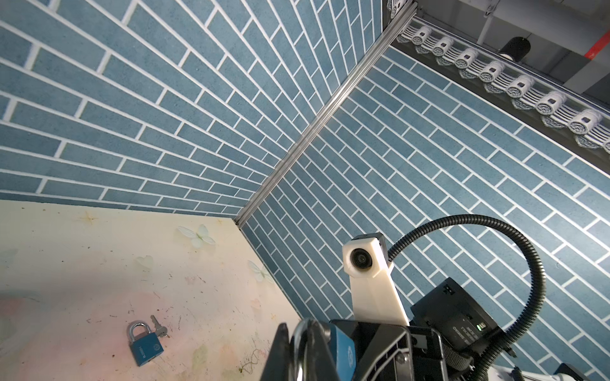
Q1. At what distance from the camera does the spot at pixel [61, 155] appear? No need to be exact. Write numbers in words.
A1. Thirty-seven centimetres.

Q2. depth of the spot at pixel [365, 247]
No need to be exact. Write numbers in words.
A2. Eighteen centimetres.

Q3. Which of the two, the spot at pixel [370, 168] or the key at pixel [158, 325], is further from the camera?
A3. The spot at pixel [370, 168].

Q4. In the actual world, the key at pixel [158, 325] is how far from the spot at pixel [190, 148]? No need to be exact. Write numbers in words.
A4. Thirty-seven centimetres.

Q5. Let me know the depth of the spot at pixel [521, 275]. No need to be exact. Write numbers in words.
A5. Fifty-six centimetres.

Q6. Need depth of the spot at pixel [526, 163] from the camera. No need to be exact. Write numbers in words.
A6. Fifty-seven centimetres.

Q7. Work out how far the spot at pixel [299, 305] is from the camera's viewpoint. No need to be exact. Write numbers in words.
A7. Eighty centimetres.

Q8. Give the depth of the spot at pixel [190, 148] relative to the camera. No need to be exact. Write numbers in words.
A8. Fifty-three centimetres.

